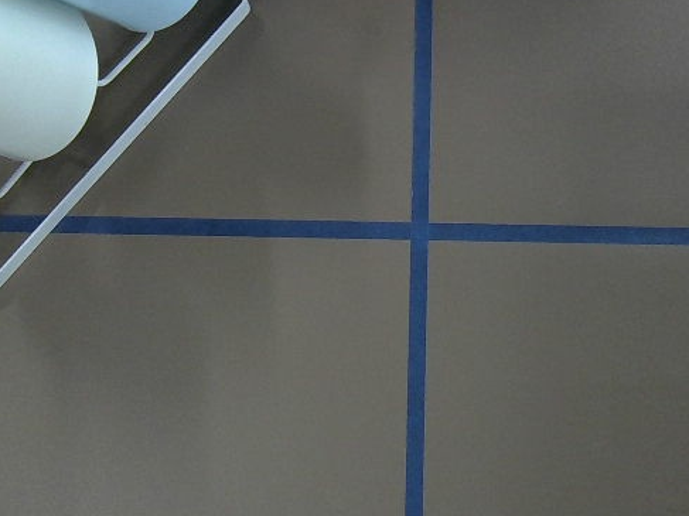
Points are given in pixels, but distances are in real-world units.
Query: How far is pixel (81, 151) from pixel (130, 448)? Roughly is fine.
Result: About 17 cm.
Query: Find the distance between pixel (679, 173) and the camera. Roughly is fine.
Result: About 37 cm.
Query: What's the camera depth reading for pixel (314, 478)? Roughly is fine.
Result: About 36 cm.
